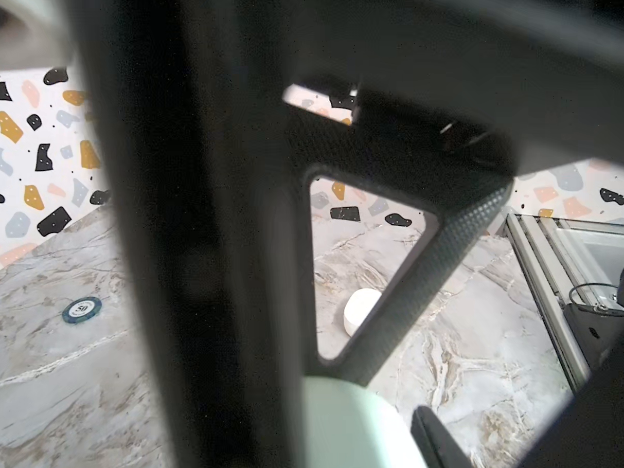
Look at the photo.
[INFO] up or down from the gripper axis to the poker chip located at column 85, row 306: Down.
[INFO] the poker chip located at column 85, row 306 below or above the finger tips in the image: Above.
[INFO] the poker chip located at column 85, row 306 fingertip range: 432 millimeters.
